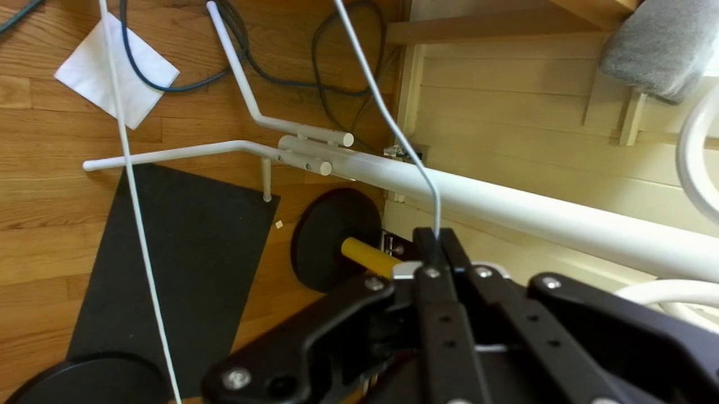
How far are the coat stand seen at (505,197) and the surface at (187,278) from each other?

approximately 880 mm

what is distance of the coat stand seen at (505,197) to the camera

approximately 386 mm

How far back from the lens is the surface at (98,151)?

approximately 840 mm

What is the Euclidean distance between the surface at (33,114) and the surface at (98,151)?

approximately 120 mm

